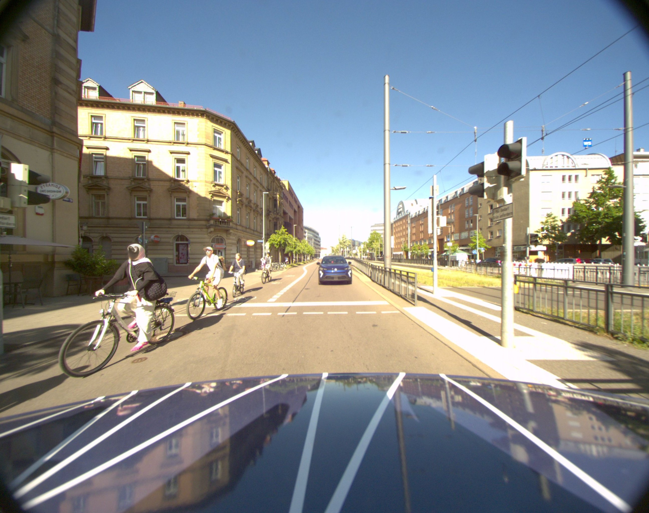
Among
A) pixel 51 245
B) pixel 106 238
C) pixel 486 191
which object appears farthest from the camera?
pixel 106 238

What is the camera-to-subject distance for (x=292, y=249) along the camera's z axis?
4263cm

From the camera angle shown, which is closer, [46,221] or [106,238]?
[46,221]

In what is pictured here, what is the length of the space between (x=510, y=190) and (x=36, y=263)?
5709 centimetres

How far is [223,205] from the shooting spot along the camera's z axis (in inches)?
943

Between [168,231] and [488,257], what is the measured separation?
57.9 m

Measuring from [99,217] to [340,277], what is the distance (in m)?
24.2

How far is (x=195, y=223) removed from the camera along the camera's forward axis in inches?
904

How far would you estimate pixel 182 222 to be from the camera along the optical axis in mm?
22200

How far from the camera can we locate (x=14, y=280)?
768cm

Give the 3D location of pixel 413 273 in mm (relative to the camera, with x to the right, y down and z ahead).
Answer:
(8144, 1300, 21189)

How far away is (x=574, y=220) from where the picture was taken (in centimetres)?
3572

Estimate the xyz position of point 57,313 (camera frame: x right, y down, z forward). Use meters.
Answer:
(-7.94, 1.62, 6.74)

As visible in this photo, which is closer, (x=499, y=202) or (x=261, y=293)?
(x=261, y=293)

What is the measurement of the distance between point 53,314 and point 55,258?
3414mm

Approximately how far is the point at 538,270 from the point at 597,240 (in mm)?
38154

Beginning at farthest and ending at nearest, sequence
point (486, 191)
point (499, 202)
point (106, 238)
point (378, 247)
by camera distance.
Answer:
point (378, 247) > point (499, 202) > point (106, 238) > point (486, 191)

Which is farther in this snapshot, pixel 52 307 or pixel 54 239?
pixel 54 239

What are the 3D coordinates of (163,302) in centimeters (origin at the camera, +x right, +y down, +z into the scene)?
(-278, 75, 391)

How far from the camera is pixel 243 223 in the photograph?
91.7ft

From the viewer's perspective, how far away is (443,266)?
25.3 metres

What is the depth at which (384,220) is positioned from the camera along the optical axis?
10.5m

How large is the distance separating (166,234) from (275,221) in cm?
2172
